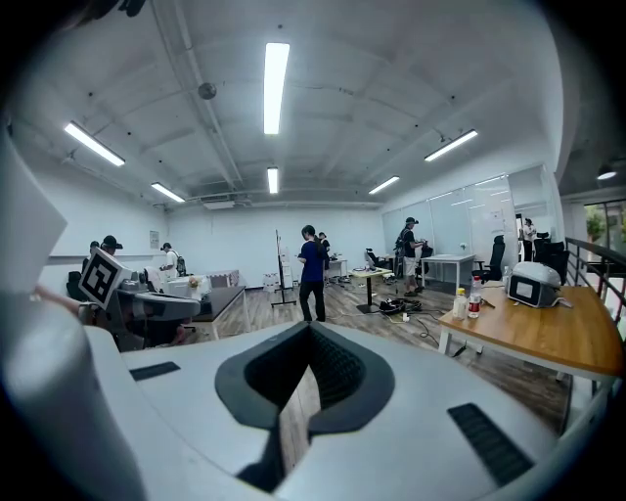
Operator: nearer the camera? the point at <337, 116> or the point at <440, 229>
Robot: point at <337, 116>
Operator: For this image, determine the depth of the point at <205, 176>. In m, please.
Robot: 3.45
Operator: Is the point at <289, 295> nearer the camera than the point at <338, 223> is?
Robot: yes
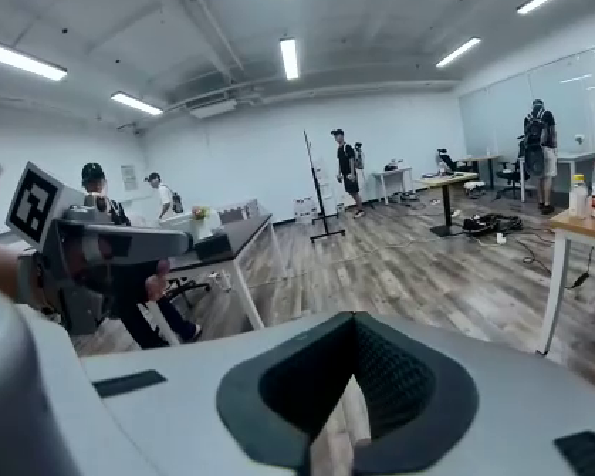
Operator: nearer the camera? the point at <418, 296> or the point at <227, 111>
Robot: point at <418, 296>
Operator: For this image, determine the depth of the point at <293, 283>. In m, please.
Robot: 2.43
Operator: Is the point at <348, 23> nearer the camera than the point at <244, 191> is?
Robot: yes
